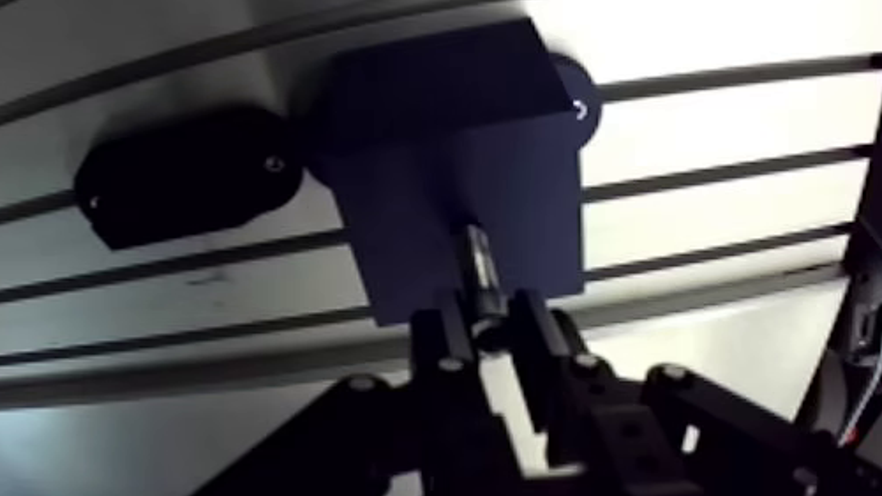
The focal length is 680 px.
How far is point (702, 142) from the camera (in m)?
0.27
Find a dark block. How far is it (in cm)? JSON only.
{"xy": [445, 142], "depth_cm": 19.0}
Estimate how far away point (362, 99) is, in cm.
21.4
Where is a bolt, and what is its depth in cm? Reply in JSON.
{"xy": [477, 262], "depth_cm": 19.1}
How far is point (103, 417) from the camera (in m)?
0.38
